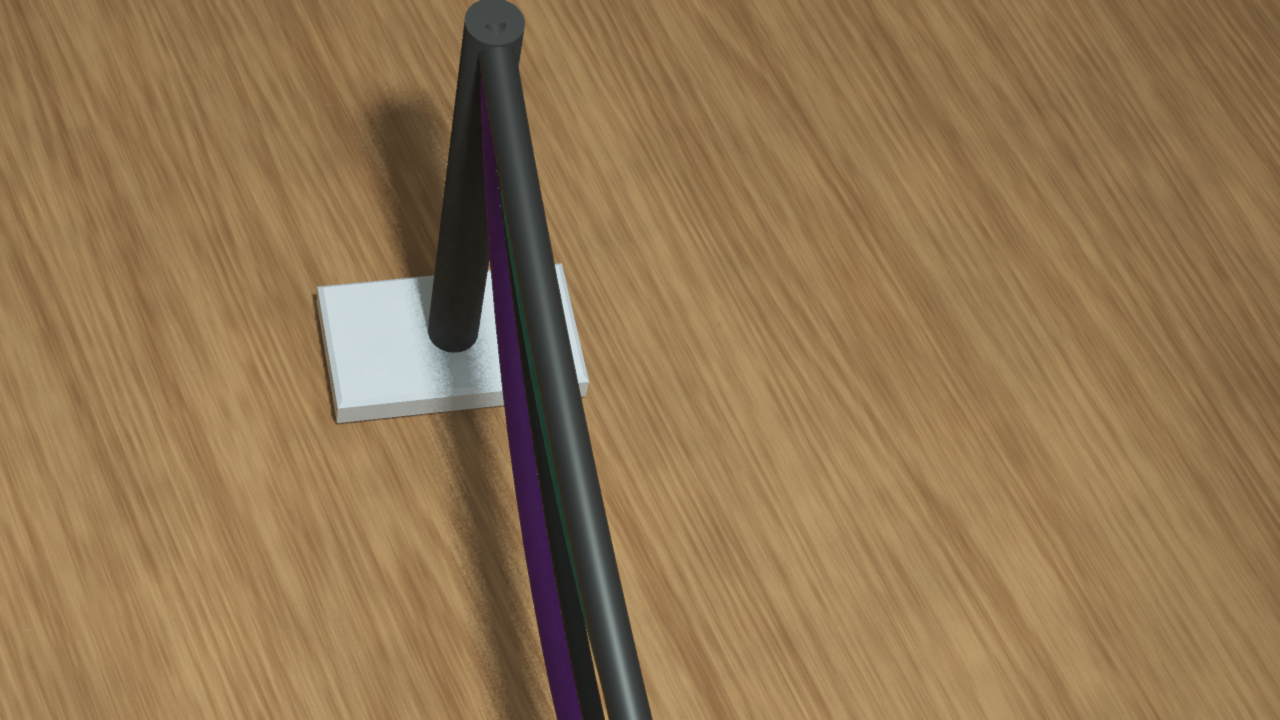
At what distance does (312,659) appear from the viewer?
0.92 m

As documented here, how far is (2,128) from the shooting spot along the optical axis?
1.02 metres

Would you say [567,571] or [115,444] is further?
[115,444]

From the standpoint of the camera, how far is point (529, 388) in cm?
82.0

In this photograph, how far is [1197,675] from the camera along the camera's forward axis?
3.161 ft

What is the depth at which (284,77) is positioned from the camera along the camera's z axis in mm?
1058

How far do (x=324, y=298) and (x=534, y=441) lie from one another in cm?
19.6

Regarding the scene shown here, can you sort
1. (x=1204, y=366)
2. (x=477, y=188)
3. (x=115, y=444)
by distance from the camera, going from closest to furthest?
(x=477, y=188) → (x=115, y=444) → (x=1204, y=366)

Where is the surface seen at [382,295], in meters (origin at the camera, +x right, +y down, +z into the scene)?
(-0.102, -0.026, 0.988)

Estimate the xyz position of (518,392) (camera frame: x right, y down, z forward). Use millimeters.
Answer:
(-42, 11, 853)

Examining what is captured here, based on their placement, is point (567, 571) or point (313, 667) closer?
point (567, 571)

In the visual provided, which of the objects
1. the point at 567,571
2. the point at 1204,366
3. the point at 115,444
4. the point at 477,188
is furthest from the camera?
the point at 1204,366

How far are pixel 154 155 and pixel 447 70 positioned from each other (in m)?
0.13

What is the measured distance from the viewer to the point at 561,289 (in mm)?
1001

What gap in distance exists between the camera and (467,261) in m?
0.93

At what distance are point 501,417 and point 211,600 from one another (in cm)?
13.7

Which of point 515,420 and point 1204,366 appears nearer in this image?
point 515,420

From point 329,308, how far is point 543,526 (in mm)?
179

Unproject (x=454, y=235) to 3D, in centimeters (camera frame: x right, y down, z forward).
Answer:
(-6.8, -4.6, 91.4)

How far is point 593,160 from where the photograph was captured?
3.468 ft

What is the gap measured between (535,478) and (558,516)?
1.75 inches

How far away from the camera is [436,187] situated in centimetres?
103.8

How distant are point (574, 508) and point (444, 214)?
0.619 ft
